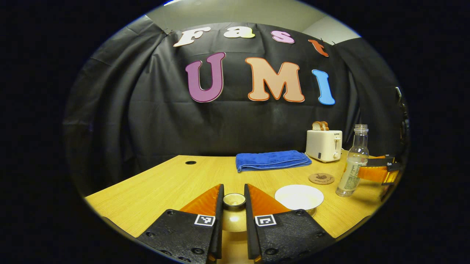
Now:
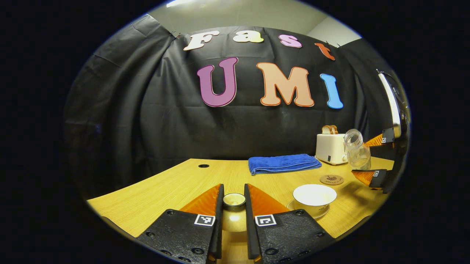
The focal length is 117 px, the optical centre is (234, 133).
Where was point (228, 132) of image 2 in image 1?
[215, 128]
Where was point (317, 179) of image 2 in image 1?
[306, 178]
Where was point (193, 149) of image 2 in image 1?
[181, 145]
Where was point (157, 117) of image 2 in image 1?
[145, 114]
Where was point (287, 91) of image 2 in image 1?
[276, 86]
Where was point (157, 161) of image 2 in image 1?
[146, 158]
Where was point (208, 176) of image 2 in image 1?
[194, 173]
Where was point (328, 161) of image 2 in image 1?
[318, 158]
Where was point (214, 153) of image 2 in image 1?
[201, 150]
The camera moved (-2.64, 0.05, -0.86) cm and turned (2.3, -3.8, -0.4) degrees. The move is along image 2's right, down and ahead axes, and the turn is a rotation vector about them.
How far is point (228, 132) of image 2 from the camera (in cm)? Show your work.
Match in image 1: (215, 128)
Lens distortion: small
Corrected for the turn = (215, 128) rotated by (-2.3, 3.8, 0.4) degrees = (223, 133)
Disparity in x = 223 - 228 = -5 px, too small to triangulate
Estimated depth: about 65.7 cm
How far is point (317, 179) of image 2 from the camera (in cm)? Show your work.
Match in image 1: (306, 178)
Lens distortion: too large to triangulate
Estimated depth: about 29.9 cm
